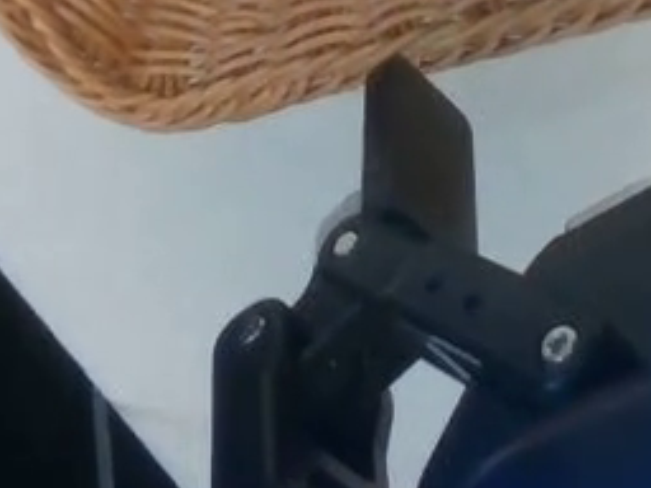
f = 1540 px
The distance from the camera to the surface at [359, 13] is 16.4 in.
The distance from the camera to the surface at [128, 59] is 17.4 in.
The distance from the camera to the surface at [649, 158] is 19.6 in.
The distance from the camera to the surface at [456, 62] is 15.6 in.
The distance from the camera to the surface at [242, 13] is 17.3 in.
The distance from the camera to the surface at [647, 138] is 19.4 in.
